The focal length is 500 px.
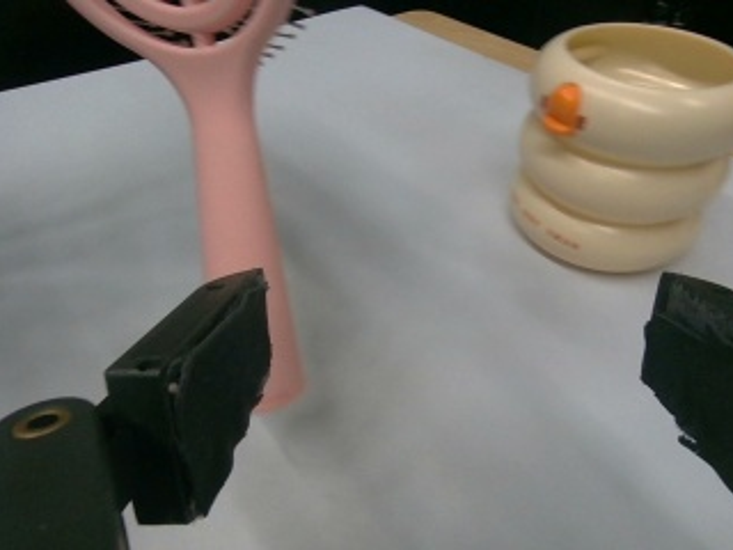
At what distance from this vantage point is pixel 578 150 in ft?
0.702

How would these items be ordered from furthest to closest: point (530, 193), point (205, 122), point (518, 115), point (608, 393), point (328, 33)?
point (328, 33)
point (518, 115)
point (530, 193)
point (608, 393)
point (205, 122)

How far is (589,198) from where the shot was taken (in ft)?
0.727

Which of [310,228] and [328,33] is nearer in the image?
[310,228]

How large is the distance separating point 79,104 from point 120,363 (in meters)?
0.439

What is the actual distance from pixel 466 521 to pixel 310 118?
31.1 centimetres

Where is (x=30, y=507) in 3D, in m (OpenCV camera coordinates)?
(-0.032, 0.023, 0.051)

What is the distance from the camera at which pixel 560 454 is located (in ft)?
0.610

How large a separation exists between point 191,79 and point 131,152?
0.829 feet

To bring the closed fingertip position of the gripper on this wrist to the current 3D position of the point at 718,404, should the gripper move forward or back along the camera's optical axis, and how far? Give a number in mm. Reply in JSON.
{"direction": "back", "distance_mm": 39}

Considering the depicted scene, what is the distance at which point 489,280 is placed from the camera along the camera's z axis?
0.254 meters

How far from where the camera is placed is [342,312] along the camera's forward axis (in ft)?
0.805

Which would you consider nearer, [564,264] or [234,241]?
[234,241]

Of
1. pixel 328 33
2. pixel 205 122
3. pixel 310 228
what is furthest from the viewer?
pixel 328 33

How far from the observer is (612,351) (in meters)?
0.217

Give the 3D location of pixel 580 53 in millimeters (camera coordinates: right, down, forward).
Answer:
(106, -110, 238)

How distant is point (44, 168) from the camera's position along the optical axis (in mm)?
356

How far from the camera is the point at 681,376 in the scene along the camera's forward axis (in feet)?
0.262

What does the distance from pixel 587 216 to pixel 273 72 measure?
33.2cm

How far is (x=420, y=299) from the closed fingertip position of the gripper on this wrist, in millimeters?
137

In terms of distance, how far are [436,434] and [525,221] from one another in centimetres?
12.7

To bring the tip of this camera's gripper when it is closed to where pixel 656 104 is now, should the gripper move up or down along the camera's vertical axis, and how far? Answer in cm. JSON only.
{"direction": "up", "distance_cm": 7.4}

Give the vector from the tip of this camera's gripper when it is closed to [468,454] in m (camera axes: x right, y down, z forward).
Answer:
(0.021, 0.063, 0.078)

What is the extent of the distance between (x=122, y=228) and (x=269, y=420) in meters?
0.165

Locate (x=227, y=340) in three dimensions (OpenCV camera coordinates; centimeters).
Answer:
(-2.1, 1.0, 7.8)

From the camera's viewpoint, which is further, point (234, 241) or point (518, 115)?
point (518, 115)

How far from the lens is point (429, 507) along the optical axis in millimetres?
176
